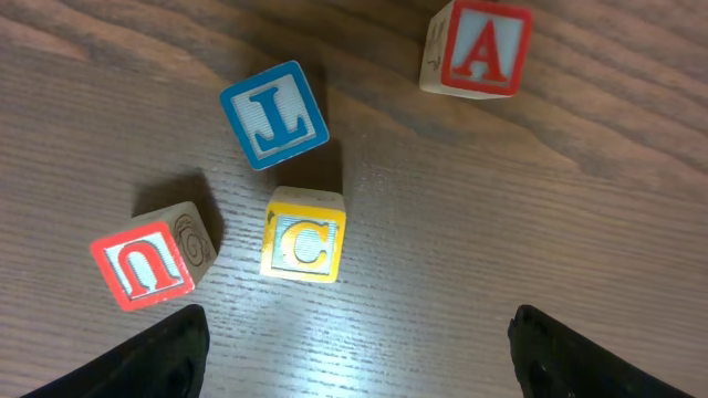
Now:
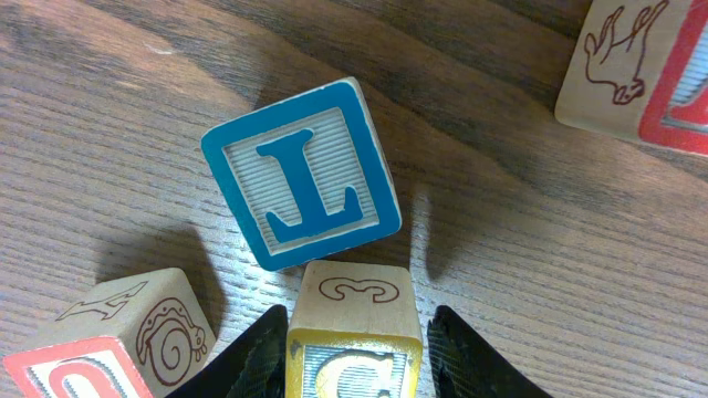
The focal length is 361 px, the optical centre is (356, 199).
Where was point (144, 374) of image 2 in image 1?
[179, 250]
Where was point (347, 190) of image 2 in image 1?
[298, 118]
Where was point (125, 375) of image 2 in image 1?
[167, 249]
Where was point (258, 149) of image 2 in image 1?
[250, 98]
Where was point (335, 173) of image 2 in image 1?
[291, 108]
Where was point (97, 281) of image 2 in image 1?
[133, 216]
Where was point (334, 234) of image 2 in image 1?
[292, 145]
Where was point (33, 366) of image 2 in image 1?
[108, 248]
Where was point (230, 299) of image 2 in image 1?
[227, 223]
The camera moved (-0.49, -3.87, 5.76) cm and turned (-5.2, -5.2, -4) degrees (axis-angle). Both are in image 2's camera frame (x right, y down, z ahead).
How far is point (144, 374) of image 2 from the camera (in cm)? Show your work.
Match in image 1: (179, 250)
Lens distortion: small
Without the rotation = (179, 250) rotated by (5.2, 5.2, 4) degrees = (217, 205)
Parallax in y = 205 - 374 = -169 px
Pixels from centre = 205 - 199 = 6 px
Depth = (focal length × move down - pixels from centre × move ahead) / parallax = (361 × (-3.87) - 6 × 5.76) / (-169) = (-1397.07 - 34.56) / (-169) = -1431.63 / (-169) = 8.5 cm
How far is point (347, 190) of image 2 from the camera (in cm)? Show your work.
Match in image 1: (298, 118)
Lens distortion: small
Without the rotation = (298, 118) rotated by (5.2, 5.2, 4) degrees = (337, 81)
Parallax in y = 81 - 190 = -109 px
Pixels from centre = 81 - 199 = -118 px
Depth = (focal length × move down - pixels from centre × move ahead) / parallax = (361 × (-3.87) - (-118) × 5.76) / (-109) = (-1397.07 - (-679.68)) / (-109) = -717.39 / (-109) = 6.6 cm
